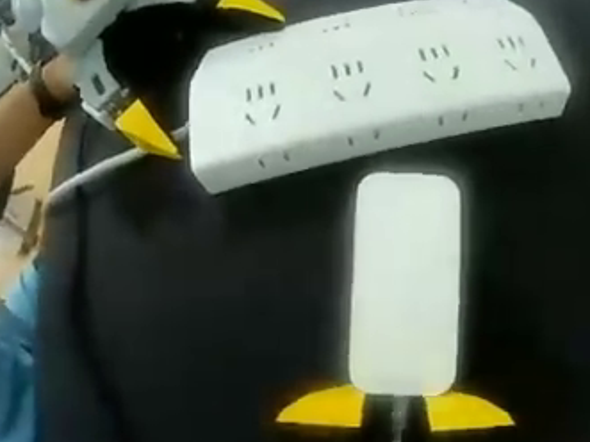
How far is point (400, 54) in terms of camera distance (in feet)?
0.562

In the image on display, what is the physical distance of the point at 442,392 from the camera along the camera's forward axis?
9.4cm

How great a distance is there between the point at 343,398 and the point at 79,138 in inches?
11.26

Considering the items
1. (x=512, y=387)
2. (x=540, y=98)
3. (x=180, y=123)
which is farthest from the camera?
(x=180, y=123)

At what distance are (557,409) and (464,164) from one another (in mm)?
124

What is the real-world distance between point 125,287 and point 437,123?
185mm

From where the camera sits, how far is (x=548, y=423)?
0.359 ft

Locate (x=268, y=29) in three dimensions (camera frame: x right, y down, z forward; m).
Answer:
(-0.023, -0.118, 0.215)

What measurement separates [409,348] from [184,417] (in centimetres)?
11.6

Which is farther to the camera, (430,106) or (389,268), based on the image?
(430,106)

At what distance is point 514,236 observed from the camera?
14.8 centimetres

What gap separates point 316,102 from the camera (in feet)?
0.572

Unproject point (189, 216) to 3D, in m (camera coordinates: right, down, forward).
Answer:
(-0.058, -0.002, 0.201)

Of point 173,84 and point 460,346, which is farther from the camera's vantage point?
point 173,84

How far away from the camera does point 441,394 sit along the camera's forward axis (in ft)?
0.310

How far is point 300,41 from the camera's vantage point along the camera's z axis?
194 mm

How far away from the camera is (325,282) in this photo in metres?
0.164

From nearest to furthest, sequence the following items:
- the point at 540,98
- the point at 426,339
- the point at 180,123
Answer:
the point at 426,339, the point at 540,98, the point at 180,123

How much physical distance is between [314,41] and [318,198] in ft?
0.286

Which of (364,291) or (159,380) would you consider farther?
(159,380)

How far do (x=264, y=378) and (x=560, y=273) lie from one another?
139 mm

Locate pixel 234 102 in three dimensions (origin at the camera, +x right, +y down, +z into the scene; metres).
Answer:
(-0.033, -0.059, 0.185)

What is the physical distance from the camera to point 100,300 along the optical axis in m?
0.195
